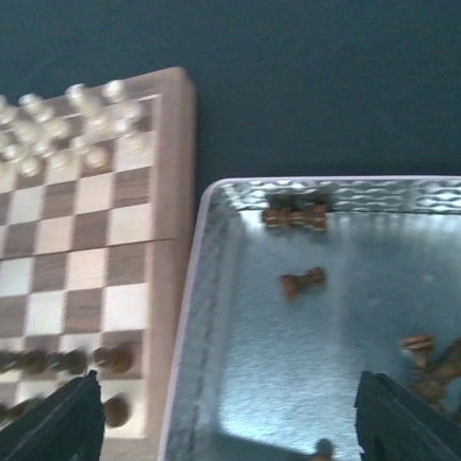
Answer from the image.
(1) I need to point straight at the dark brown pawn seen at (117, 410). How much left/right, how much up/down?
A: left 62 mm and up 113 mm
B: right 62 mm and down 113 mm
C: right 62 mm and up 113 mm
D: left 62 mm and down 113 mm
Solution: D
(2) What's the along-axis gap between the gripper tips and the dark brown pawn seen at (117, 410)?
A: 101 mm
B: 148 mm
C: 69 mm
Solution: A
